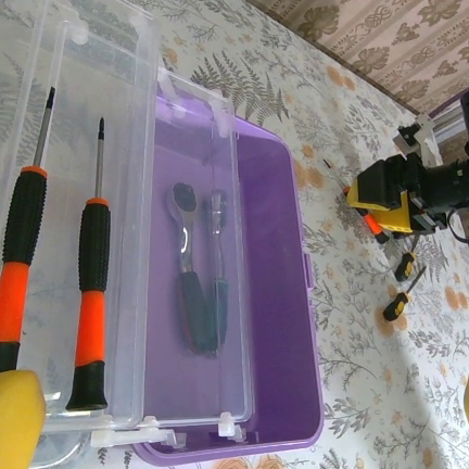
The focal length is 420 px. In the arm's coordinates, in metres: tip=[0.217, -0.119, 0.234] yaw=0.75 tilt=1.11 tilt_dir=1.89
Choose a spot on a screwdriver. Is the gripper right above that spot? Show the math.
Screwdriver: pixel (1, 343)
Going straight down, the gripper lands at: (86, 419)
Gap right in the image ≈ -0.037 m
Gap up in the image ≈ 0.020 m
Image right, in the arm's axes = (cos(yaw), sin(yaw)) = (cos(0.75), sin(0.75)) = (0.732, 0.682)
Image up, in the arm's axes = (-sin(yaw), cos(yaw)) = (-0.682, 0.732)
Move = gap right * image right + gap up * image up = -0.037 * (0.732, 0.682) + 0.020 * (-0.682, 0.732) = (-0.041, -0.011) m
Goal = tip + move = (0.217, -0.119) + (-0.041, -0.011) = (0.176, -0.130) m
Length of the move = sqrt((-0.041)^2 + (-0.011)^2) = 0.042 m
Lined up (within 0.02 m)? 0.042 >= 0.02, so no
